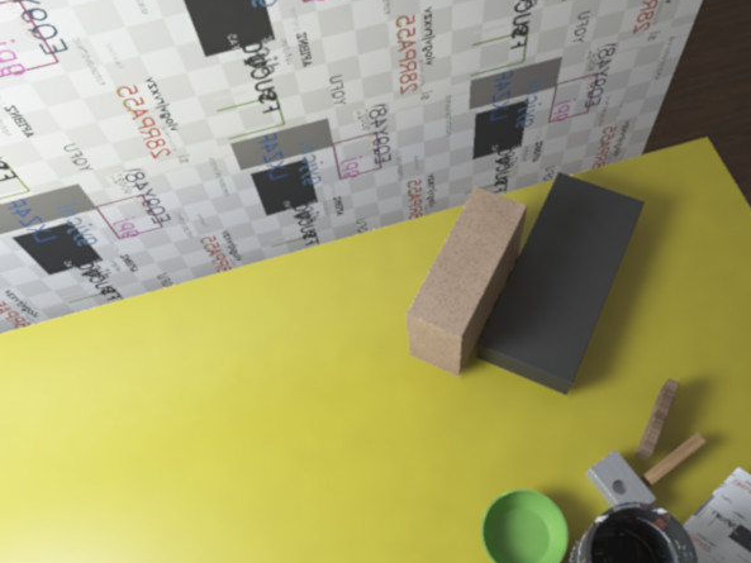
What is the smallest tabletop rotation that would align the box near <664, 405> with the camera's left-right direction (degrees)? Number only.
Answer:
62
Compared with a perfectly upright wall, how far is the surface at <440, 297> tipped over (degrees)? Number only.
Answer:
90
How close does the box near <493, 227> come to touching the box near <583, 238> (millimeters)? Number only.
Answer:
6
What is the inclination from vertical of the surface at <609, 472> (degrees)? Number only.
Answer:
90
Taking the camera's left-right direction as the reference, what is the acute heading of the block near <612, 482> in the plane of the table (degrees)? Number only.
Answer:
57
